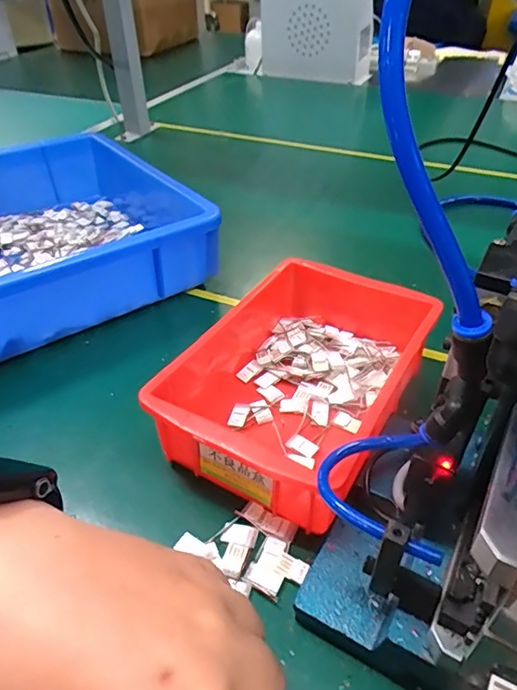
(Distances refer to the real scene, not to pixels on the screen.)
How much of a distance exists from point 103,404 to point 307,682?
229 millimetres

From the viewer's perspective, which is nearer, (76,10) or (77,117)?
(76,10)

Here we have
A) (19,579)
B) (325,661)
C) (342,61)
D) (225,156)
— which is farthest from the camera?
(342,61)

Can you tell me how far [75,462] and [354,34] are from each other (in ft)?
3.626

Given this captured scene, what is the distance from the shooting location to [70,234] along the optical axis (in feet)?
1.788

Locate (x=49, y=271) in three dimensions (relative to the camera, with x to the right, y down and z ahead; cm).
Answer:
(-15.3, -5.4, 37.4)

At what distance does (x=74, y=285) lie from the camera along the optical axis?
0.398 metres

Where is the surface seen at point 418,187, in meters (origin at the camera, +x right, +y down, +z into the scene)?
(0.055, -0.054, 0.174)

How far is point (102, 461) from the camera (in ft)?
1.109

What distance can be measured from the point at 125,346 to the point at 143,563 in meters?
0.265

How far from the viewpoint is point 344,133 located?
122.9cm

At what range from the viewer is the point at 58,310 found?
407 millimetres

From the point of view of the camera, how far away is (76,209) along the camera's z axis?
0.606m

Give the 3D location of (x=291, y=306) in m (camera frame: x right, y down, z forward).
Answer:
(0.028, -0.033, 0.435)

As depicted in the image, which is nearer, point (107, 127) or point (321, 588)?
point (321, 588)

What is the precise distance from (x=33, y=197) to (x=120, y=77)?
33.4 cm

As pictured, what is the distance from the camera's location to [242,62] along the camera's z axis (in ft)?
4.230

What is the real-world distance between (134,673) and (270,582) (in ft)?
0.430

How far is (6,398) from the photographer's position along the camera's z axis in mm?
367

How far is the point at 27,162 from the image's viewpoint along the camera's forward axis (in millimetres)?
579

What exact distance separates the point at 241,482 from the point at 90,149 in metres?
0.492

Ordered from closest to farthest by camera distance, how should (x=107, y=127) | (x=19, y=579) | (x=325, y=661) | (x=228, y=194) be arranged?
(x=19, y=579) < (x=325, y=661) < (x=228, y=194) < (x=107, y=127)

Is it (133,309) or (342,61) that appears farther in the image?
(342,61)
